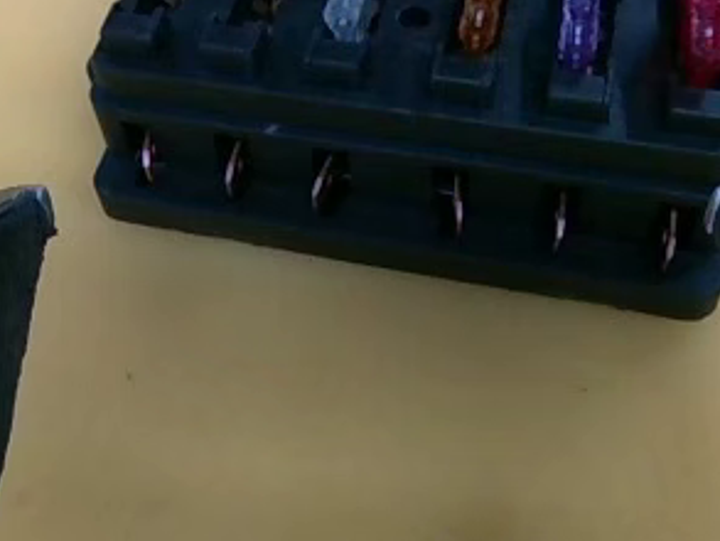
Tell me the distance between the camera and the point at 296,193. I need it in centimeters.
Around 14.4 centimeters.

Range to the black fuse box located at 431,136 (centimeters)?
The camera is 13.0 centimeters from the black fuse box located at 431,136.

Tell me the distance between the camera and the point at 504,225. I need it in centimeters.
14.1 centimeters, roughly.

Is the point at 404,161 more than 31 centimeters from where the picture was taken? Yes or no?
no

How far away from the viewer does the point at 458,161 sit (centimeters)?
That's 13.0 centimeters.

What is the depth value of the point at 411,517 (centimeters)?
I'd say 12.9 centimeters.

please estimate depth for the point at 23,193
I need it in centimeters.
9.3 centimeters, roughly.

